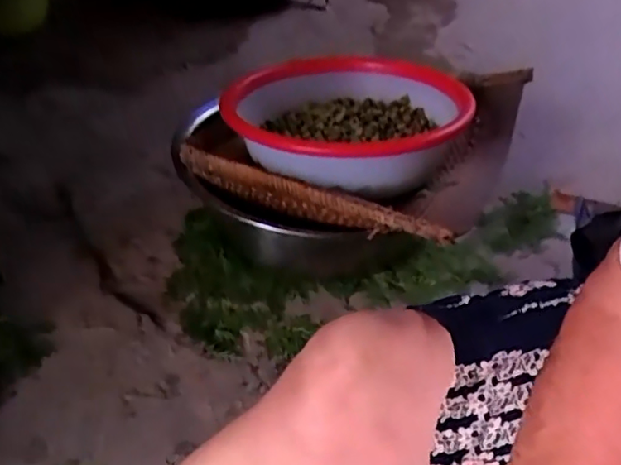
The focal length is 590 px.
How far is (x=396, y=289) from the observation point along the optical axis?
0.89m

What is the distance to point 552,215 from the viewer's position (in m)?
1.06

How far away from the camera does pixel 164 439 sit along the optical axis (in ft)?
2.29

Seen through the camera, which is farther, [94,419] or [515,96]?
[515,96]

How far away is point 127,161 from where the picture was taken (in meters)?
1.18

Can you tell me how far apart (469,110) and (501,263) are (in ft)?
0.93

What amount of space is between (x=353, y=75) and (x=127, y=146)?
1.559 feet

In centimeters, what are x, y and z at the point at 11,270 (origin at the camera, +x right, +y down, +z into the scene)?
(-45.7, 5.7, 90.5)

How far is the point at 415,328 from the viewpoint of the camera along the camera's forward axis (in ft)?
1.14

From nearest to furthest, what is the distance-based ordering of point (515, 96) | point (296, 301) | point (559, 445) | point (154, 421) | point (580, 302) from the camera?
point (559, 445), point (580, 302), point (154, 421), point (296, 301), point (515, 96)

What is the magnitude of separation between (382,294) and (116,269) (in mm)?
405

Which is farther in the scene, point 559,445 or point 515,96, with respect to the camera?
point 515,96

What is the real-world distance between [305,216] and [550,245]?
0.47 m

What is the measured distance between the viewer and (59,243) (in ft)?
3.14

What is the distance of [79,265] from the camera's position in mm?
912

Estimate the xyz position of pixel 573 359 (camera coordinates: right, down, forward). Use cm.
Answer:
(13.1, 6.3, 29.6)

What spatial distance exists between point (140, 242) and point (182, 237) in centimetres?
6.9

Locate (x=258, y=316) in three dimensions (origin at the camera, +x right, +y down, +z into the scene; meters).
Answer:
(-0.073, 0.119, 0.840)

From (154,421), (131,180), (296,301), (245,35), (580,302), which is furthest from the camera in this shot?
(245,35)

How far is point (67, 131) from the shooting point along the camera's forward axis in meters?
1.18

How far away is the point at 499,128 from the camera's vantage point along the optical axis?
3.157 ft

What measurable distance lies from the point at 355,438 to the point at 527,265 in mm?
721

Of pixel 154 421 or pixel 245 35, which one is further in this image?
pixel 245 35
